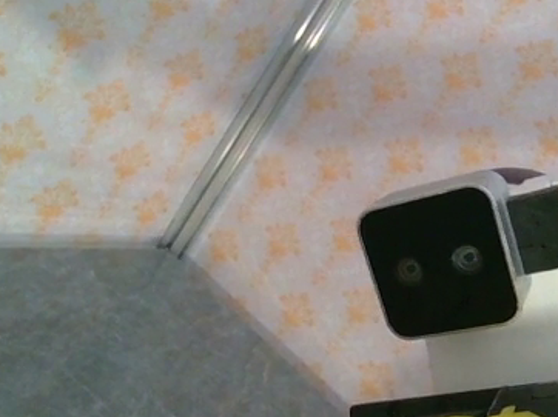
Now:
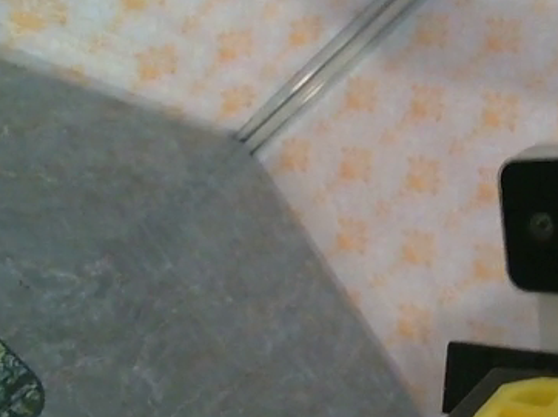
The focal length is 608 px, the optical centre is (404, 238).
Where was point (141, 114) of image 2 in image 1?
[50, 255]
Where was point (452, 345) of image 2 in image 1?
moved
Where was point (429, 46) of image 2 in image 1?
[322, 111]
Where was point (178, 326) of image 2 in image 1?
out of view
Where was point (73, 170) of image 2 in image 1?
out of view
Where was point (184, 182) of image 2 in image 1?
[106, 310]
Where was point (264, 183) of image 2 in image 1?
[197, 283]
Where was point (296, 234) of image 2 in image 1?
[239, 325]
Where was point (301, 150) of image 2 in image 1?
[228, 239]
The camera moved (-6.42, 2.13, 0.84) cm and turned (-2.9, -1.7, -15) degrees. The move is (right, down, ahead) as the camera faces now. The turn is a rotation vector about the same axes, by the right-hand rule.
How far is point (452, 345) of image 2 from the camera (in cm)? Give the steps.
Same point in image 1: it moved, so can't triangulate
Estimated depth ≈ 19.3 cm
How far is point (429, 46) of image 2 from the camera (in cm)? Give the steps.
Same point in image 1: (322, 111)
Lens distortion: small
Without the rotation = (322, 111) rotated by (2.9, 1.7, 15) degrees = (379, 64)
Parallax in x = 379 - 429 = -50 px
Pixels from centre = 379 - 404 = -25 px
Depth = (focal length · move right - pixels from centre · move ahead) / parallax = (608 · (-6.42) - (-25) · 0.84) / (-50) = (-3903.36 - (-21)) / (-50) = -3882.36 / (-50) = 77.6 cm
